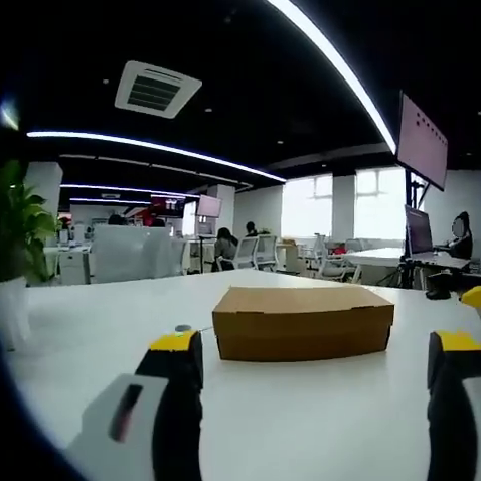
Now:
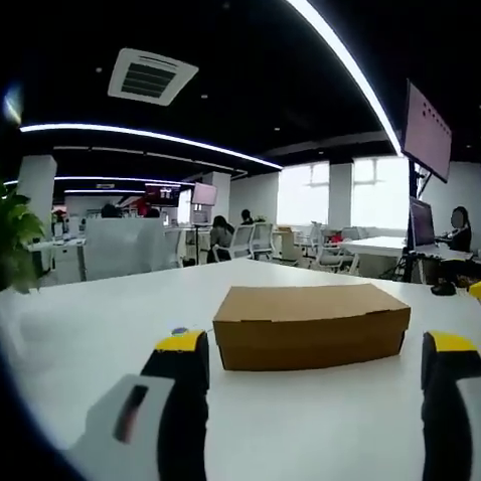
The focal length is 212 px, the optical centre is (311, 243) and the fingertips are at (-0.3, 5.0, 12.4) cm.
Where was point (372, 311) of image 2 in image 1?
[357, 306]
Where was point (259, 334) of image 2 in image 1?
[253, 325]
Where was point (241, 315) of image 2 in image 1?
[237, 307]
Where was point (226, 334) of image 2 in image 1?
[224, 325]
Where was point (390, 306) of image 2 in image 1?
[375, 303]
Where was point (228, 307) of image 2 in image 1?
[226, 302]
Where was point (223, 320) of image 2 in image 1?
[221, 311]
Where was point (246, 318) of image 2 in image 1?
[241, 310]
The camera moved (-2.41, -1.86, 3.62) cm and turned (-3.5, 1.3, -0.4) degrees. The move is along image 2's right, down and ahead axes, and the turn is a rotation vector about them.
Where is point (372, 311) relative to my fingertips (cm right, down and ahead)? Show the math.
Same point in image 1: (357, 306)
Lens distortion: too large to triangulate
Depth ≈ 29.5 cm
Right of the camera ≈ 9.1 cm
Down from the camera ≈ 10.2 cm
From the fingertips = (right, down, depth) − fingertips = (9.1, 10.2, 29.5) − (-0.3, 5.0, 12.4) = (9.4, 5.2, 17.1) cm
If I closed now, would that point be between the fingertips? no
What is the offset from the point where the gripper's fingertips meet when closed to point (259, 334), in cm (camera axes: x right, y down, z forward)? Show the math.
Same point in image 1: (253, 325)
Lens distortion: small
Corrected for the turn = (253, 325) rotated by (3.5, -1.3, 0.4) degrees = (249, 310)
Parallax in y = 310 − 334 = -24 px
Pixels from centre = 310 − 243 = 67 px
Depth = (focal length × move down − pixels from centre × move ahead) / parallax = (212 × (-1.86) − 67 × 3.62) / (-24) = (-394.32 − 242.54) / (-24) = -636.86 / (-24) = 26.5 cm
Right of the camera ≈ -7.1 cm
Down from the camera ≈ 12.5 cm
From the fingertips = (right, down, depth) − fingertips = (-7.1, 12.5, 26.5) − (-0.3, 5.0, 12.4) = (-6.8, 7.5, 14.1) cm
If I closed now, would that point be between the fingertips? no
